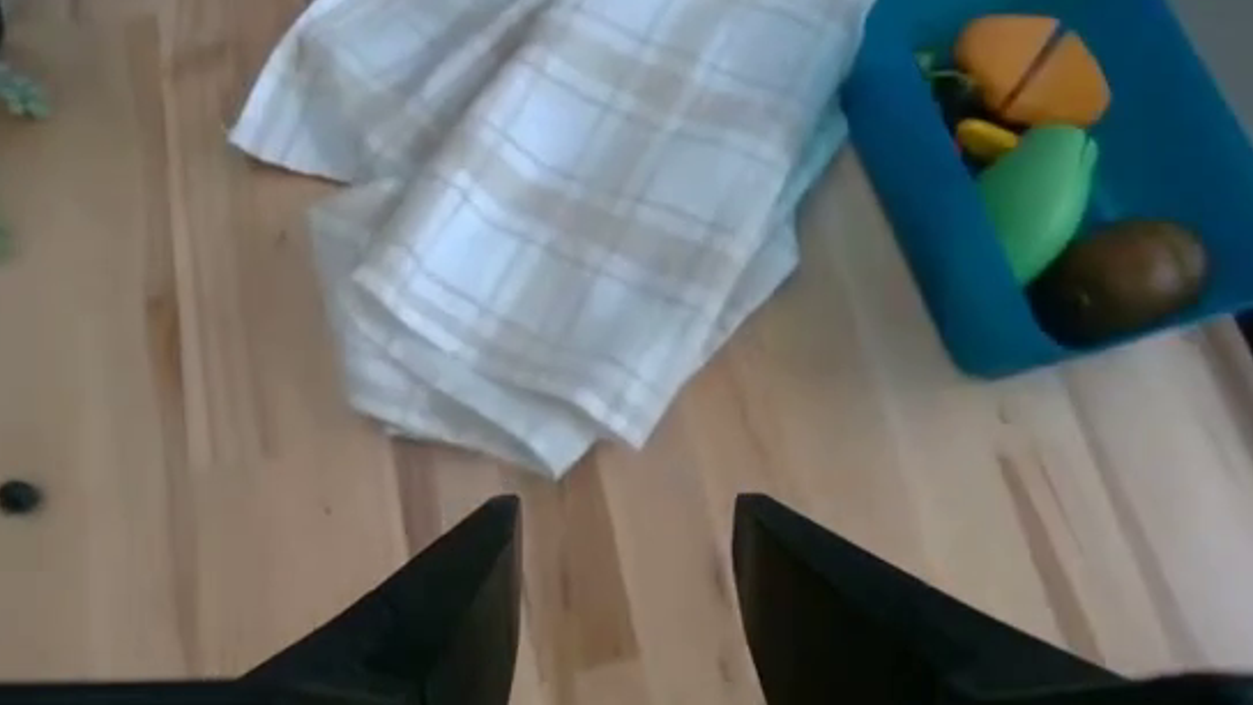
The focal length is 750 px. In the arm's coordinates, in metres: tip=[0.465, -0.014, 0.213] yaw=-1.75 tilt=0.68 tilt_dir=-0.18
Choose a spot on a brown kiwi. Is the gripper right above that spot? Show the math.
Brown kiwi: pixel (1129, 277)
Going straight down, the gripper lands at: (592, 603)
Error right in the picture ≈ 0.229 m
Error up in the picture ≈ 0.132 m
Picture right, in the arm's axes = (cos(yaw), sin(yaw)) = (cos(-1.75), sin(-1.75)) = (-0.178, -0.984)
Picture up, in the arm's axes = (-sin(yaw), cos(yaw)) = (0.984, -0.178)
Move = error right * picture right + error up * picture up = 0.229 * (-0.178, -0.984) + 0.132 * (0.984, -0.178) = (0.089, -0.249) m
Goal = tip + move = (0.465, -0.014) + (0.089, -0.249) = (0.554, -0.263) m
Length of the move = sqrt(0.089^2 + (-0.249)^2) = 0.264 m
Lined up (within 0.02 m)? 0.264 >= 0.02, so no
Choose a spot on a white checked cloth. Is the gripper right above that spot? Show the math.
White checked cloth: pixel (576, 130)
Going straight down, the gripper lands at: (592, 603)
Error right in the picture ≈ -0.006 m
Error up in the picture ≈ 0.215 m
Picture right, in the arm's axes = (cos(yaw), sin(yaw)) = (cos(-1.75), sin(-1.75)) = (-0.178, -0.984)
Picture up, in the arm's axes = (-sin(yaw), cos(yaw)) = (0.984, -0.178)
Move = error right * picture right + error up * picture up = -0.006 * (-0.178, -0.984) + 0.215 * (0.984, -0.178) = (0.213, -0.032) m
Goal = tip + move = (0.465, -0.014) + (0.213, -0.032) = (0.678, -0.046) m
Length of the move = sqrt(0.213^2 + (-0.032)^2) = 0.215 m
Lined up (within 0.02 m)? 0.215 >= 0.02, so no
